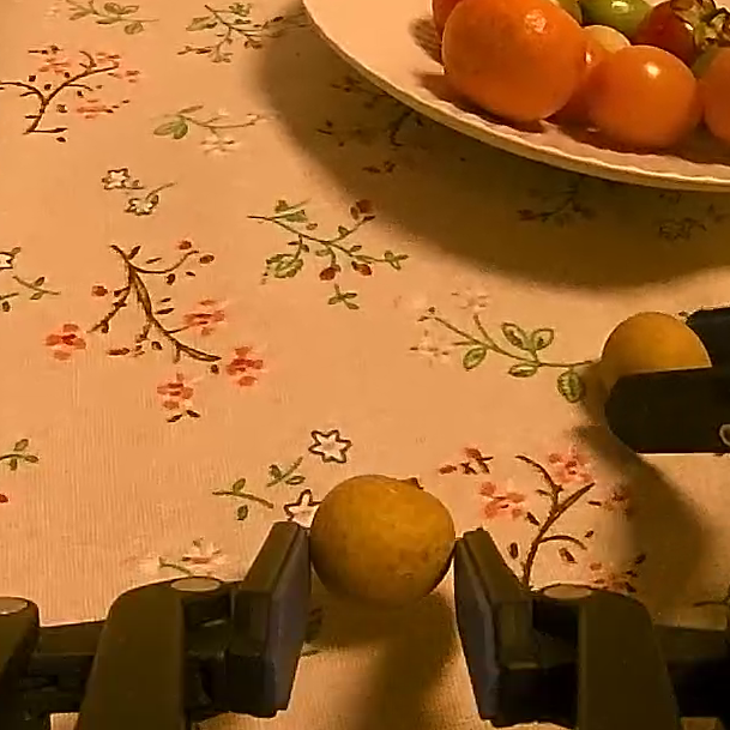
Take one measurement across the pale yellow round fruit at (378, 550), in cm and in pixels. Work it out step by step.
Real size ≈ 2.0 cm
Edge pixels: (365, 603), (396, 479)
Size in pixels = √((396 - 365)² + (603 - 479)²) = 128 px
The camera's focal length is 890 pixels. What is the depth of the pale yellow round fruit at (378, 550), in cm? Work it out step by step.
Distance from the camera = focal length · real size / size in pixels = 890 · 2.0 / 128 = 13.9 cm
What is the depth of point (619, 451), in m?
0.175
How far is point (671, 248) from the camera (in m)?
0.217
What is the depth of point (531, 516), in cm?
16.3
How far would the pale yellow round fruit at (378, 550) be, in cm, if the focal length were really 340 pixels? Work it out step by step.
Distance from the camera = focal length · real size / size in pixels = 340 · 2.0 / 128 = 5.3 cm
